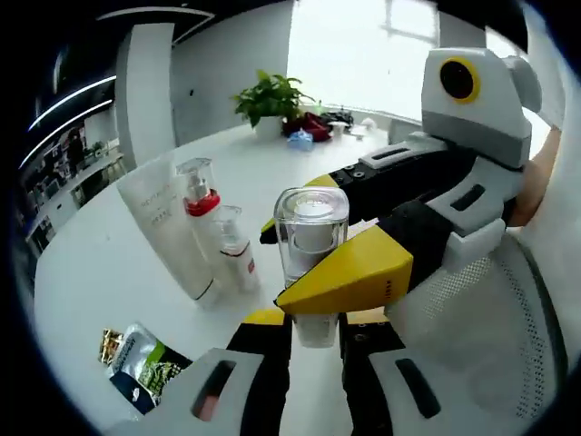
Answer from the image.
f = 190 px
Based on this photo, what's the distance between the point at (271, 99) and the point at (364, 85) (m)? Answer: 1.563 m
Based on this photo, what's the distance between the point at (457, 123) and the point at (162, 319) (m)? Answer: 0.357 m
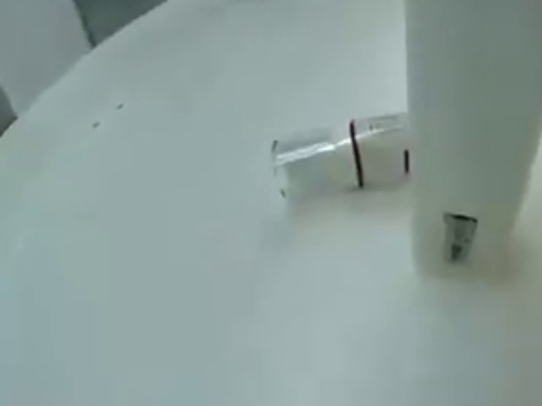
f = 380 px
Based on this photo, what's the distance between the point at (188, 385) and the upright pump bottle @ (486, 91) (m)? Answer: 0.156 m
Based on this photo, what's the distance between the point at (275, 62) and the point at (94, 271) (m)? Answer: 0.242 m
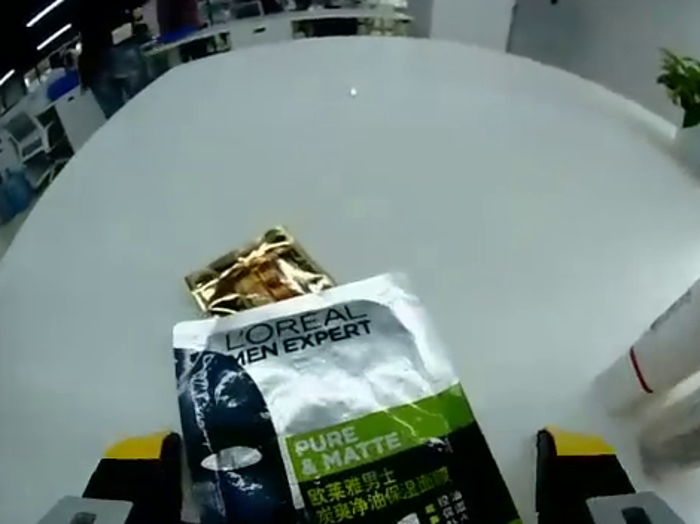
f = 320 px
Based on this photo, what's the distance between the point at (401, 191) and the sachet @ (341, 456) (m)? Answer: 0.169 m
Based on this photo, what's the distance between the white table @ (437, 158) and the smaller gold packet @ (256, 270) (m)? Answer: 0.171 m
